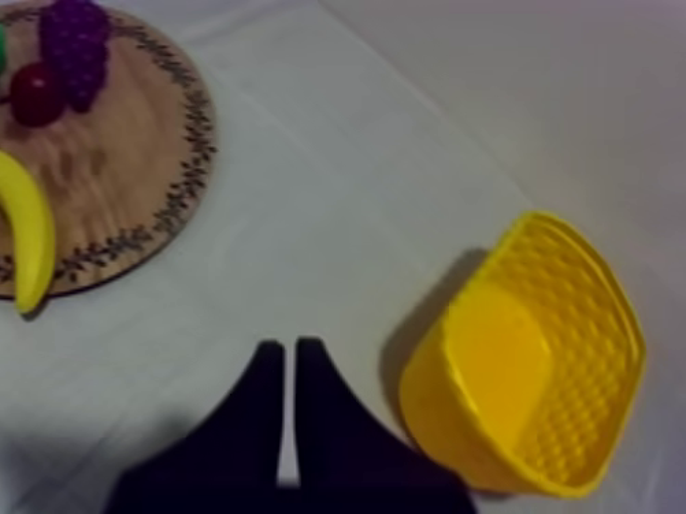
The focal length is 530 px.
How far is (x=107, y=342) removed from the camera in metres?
0.325

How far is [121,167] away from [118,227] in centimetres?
5.5

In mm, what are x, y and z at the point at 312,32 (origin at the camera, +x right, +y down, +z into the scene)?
(-31, -246, 545)

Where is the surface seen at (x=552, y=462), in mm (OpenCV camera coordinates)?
(172, 166, 386)

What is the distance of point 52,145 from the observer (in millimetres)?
361

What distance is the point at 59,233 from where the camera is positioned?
33.4 cm

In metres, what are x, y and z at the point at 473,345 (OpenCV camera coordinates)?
(0.113, 0.076, 0.449)

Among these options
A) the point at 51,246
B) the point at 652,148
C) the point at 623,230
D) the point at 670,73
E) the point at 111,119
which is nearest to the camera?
the point at 51,246

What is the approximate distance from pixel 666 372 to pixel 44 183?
0.705 meters

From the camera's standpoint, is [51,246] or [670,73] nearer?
[51,246]

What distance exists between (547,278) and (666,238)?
18.8 centimetres

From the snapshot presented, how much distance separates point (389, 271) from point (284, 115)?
171 mm

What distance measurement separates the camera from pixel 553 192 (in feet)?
1.862

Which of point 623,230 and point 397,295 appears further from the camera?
point 623,230

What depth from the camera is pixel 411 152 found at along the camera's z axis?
0.525 metres

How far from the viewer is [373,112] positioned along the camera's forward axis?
52.6 centimetres

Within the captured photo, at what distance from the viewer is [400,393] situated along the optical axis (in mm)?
396

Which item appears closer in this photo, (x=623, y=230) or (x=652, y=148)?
(x=652, y=148)

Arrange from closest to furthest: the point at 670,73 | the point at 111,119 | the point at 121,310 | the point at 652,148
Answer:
1. the point at 121,310
2. the point at 111,119
3. the point at 670,73
4. the point at 652,148

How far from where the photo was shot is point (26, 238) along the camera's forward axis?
290mm

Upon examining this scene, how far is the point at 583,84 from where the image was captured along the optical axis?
486 mm

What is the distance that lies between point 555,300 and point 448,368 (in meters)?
0.210

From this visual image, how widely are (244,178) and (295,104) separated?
105 millimetres
